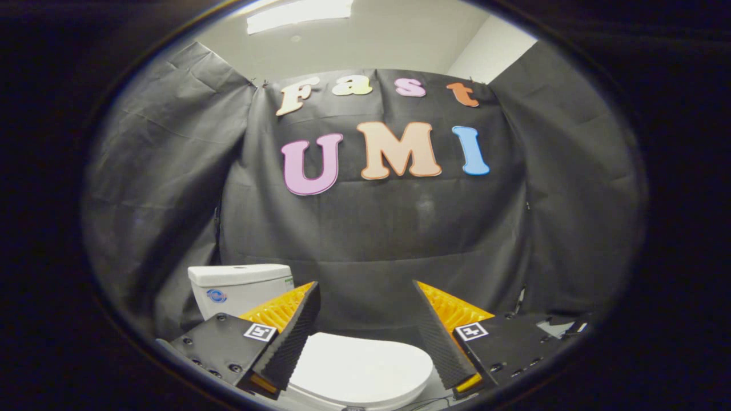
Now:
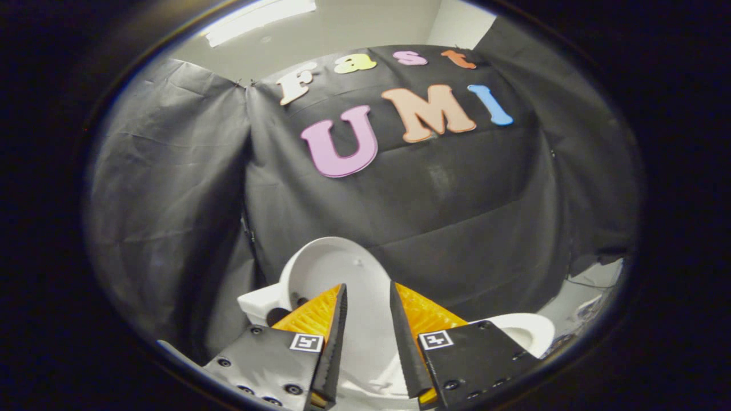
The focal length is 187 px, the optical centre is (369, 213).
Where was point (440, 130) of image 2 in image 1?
[399, 171]
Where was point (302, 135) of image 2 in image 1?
[282, 149]
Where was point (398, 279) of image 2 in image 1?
[324, 295]
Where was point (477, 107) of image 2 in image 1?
[453, 151]
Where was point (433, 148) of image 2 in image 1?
[387, 187]
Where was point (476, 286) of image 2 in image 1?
[396, 320]
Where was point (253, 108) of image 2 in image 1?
[255, 111]
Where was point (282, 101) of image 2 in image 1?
[278, 112]
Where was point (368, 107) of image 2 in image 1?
[341, 136]
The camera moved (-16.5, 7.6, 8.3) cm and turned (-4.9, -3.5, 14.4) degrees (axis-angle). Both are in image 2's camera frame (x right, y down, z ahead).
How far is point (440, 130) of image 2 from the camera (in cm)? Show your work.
In image 1: (399, 171)
Lens distortion: too large to triangulate
Depth by eye ~ 64.1 cm
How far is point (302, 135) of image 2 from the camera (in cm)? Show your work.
In image 1: (282, 149)
Lens distortion: too large to triangulate
Depth by eye ~ 72.6 cm
